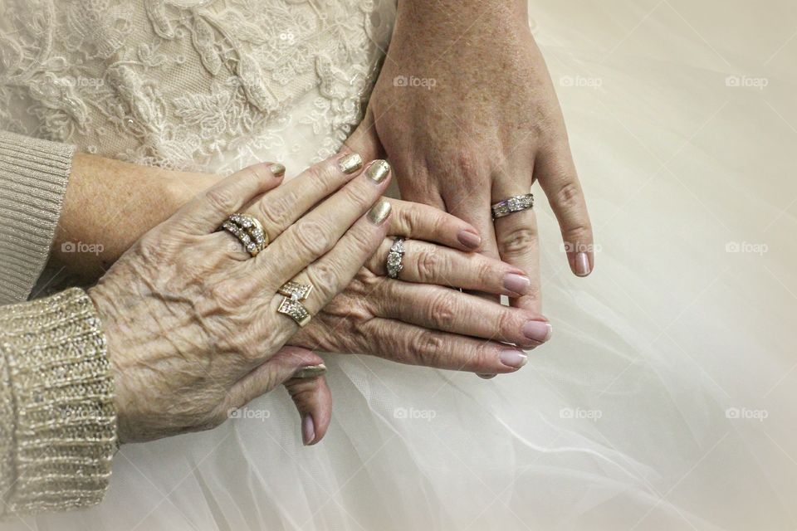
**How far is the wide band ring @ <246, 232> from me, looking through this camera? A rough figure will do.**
Looks like 0.44 m.

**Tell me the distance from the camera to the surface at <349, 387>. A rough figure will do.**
0.49 m or so.

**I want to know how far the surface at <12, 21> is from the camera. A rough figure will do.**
It's 0.46 m away.

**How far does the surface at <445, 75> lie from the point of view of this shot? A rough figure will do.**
Close to 0.50 m.

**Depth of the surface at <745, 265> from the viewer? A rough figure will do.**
0.50 m.

